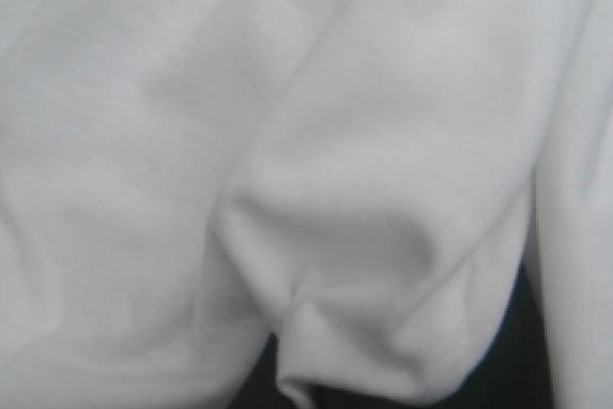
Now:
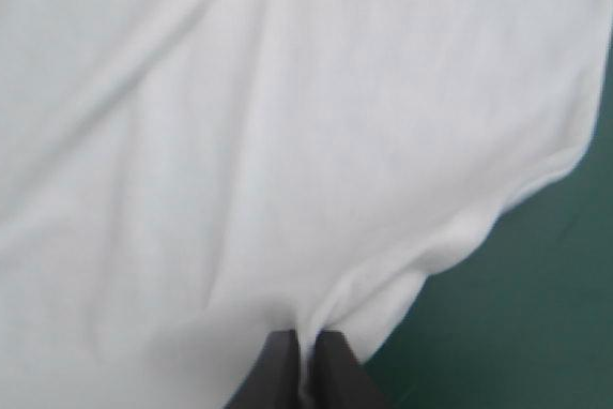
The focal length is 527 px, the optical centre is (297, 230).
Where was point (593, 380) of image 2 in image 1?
out of view
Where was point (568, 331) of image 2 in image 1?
out of view
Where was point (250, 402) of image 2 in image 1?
on the gripper
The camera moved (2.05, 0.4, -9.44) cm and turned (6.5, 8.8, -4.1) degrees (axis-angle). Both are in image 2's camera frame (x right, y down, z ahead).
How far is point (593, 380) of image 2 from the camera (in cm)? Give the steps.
Match in image 1: out of view, so can't triangulate
Depth: about 20.1 cm
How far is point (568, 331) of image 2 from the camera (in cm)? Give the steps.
Match in image 1: out of view, so can't triangulate
Depth: about 20.3 cm
